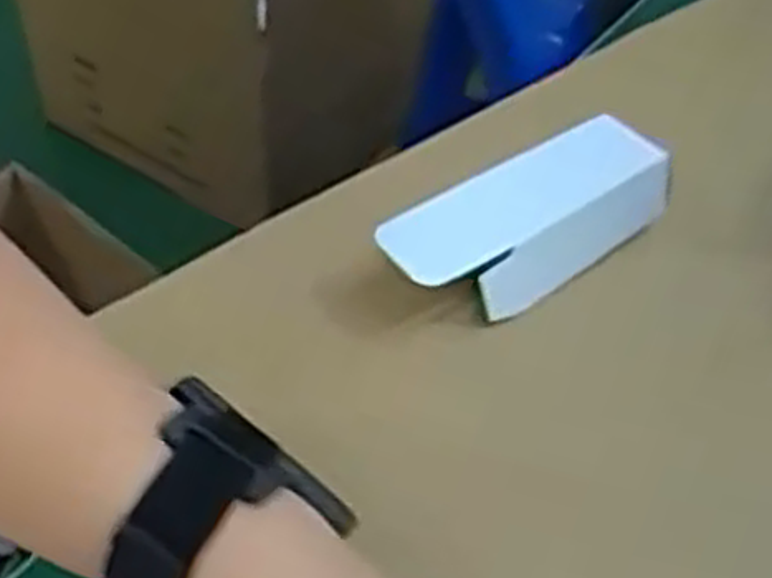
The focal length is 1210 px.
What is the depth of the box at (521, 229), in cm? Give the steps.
Opposite edges: (413, 282), (668, 155)
True span ≈ 12.4 cm
Span in the image = √((668 − 413)² + (282 − 155)²) = 285 px
Distance = focal length × true span / span in the image = 1210 × 12.4 / 285 = 52.6 cm
